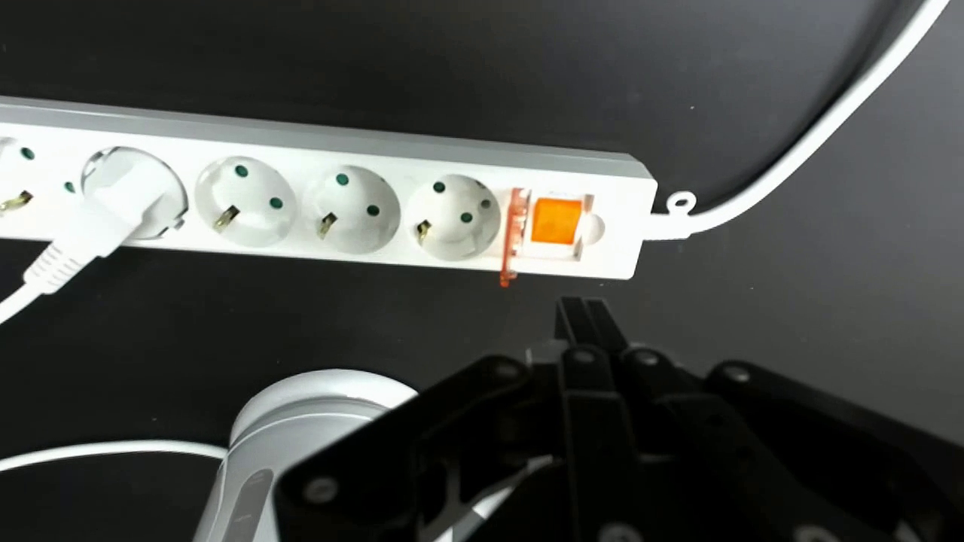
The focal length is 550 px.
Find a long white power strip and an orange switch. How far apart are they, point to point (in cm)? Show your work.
Long white power strip: pixel (296, 190), depth: about 22.6 cm
Orange switch: pixel (557, 213), depth: about 23.5 cm
Difference across the image: about 10.9 cm
Depth difference = 23.5 - 22.6 = 0.9 cm
Distance = sqrt(difference across the image^2 + depth difference^2) = sqrt(10.9^2 + 0.9^2) = 10.9 cm
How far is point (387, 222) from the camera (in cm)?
24.5
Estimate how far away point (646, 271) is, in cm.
29.7
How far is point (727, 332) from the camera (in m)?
0.321
